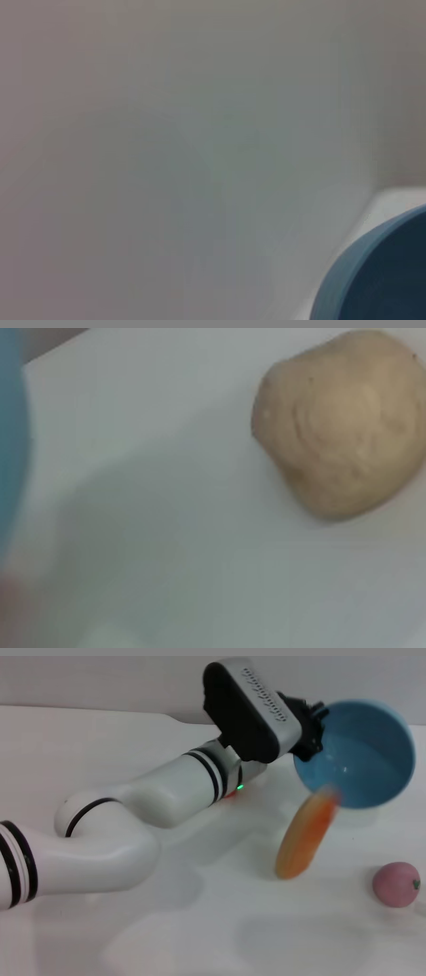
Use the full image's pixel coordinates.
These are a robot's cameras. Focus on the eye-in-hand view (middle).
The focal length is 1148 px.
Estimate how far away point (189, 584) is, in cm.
42.1
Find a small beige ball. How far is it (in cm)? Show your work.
Position in the image: (343, 422)
Endpoints: (277, 468), (424, 370)
Span in pixels = √((424 − 277)² + (468 − 370)²) = 177 px
Real span ≈ 5.4 cm
Distance from the camera = focal length × real span / span in pixels = 1148 × 5.4 / 177 = 35.0 cm
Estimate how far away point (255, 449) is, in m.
0.433
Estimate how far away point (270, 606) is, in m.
0.386
